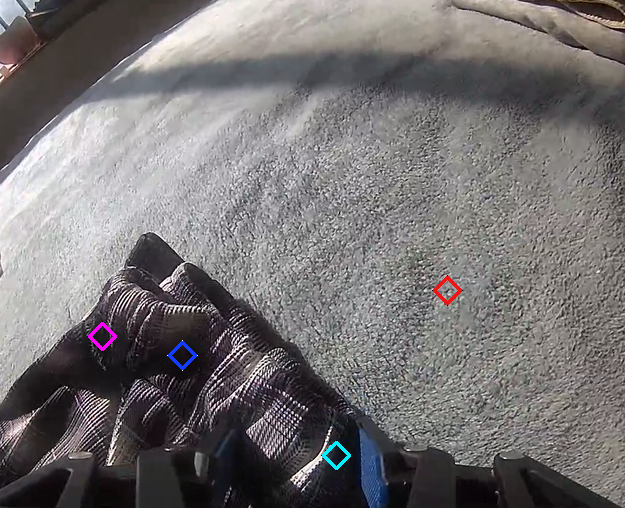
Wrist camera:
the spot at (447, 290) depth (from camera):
186 mm
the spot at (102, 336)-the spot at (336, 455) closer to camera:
The spot at (336, 455)
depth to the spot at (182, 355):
180 mm
